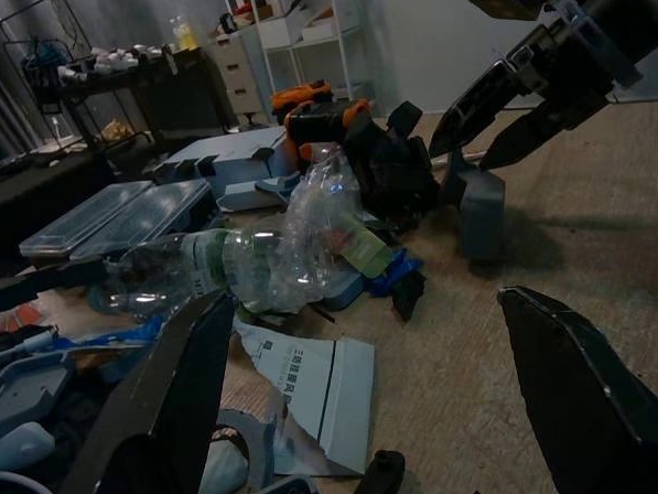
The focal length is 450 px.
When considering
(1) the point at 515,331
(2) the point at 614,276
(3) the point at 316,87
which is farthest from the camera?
(3) the point at 316,87

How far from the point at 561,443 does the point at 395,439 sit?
16.7 centimetres

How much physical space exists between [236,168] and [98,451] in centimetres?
48.7

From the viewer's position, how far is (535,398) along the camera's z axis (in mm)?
91

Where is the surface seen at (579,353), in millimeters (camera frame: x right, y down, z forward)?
(42, 18, 75)

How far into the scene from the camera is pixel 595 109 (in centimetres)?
29.7

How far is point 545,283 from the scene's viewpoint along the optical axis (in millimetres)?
297

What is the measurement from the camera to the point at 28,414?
0.838 feet

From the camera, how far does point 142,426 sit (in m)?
0.068

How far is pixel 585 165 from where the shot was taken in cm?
40.4

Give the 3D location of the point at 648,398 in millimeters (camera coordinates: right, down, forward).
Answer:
(49, 23, 69)

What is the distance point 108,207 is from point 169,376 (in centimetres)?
51.5

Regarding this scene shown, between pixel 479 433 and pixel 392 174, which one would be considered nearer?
pixel 479 433

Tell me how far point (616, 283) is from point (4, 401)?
387 millimetres

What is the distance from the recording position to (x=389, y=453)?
8.58 inches

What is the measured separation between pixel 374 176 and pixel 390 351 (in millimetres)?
166

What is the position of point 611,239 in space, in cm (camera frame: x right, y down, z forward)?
(20.0, -0.5, 31.5)

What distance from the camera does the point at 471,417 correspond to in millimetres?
232

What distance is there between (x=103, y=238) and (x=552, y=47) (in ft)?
1.381

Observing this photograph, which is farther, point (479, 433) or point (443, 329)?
point (443, 329)

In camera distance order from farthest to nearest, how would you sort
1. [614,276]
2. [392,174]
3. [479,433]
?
[392,174], [614,276], [479,433]

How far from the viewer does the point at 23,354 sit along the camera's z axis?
12.37 inches

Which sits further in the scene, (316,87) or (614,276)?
(316,87)
